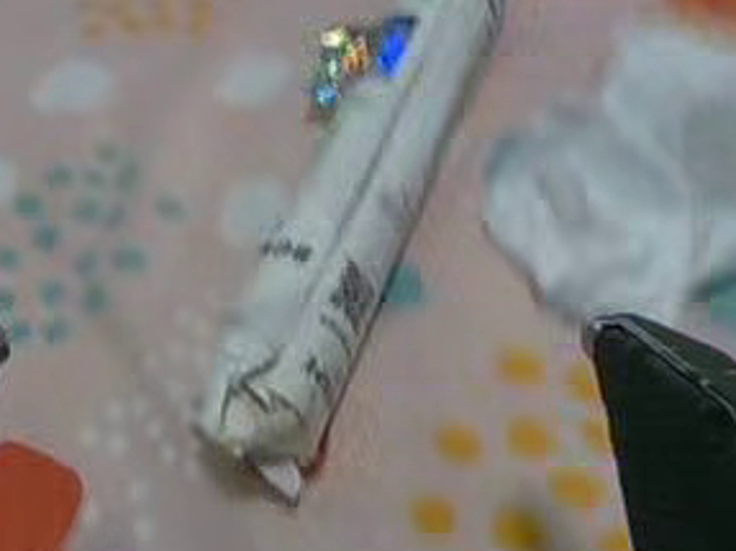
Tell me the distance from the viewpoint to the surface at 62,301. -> Somewhere near 237 millimetres.
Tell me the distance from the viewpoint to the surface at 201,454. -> Somewhere near 204 millimetres.
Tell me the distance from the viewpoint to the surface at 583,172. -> Somewhere near 210 millimetres.
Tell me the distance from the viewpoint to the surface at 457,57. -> Somewhere near 236 millimetres.
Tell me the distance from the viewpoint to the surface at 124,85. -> Somewhere near 277 millimetres.
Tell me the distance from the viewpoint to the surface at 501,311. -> Somewhere near 204 millimetres.
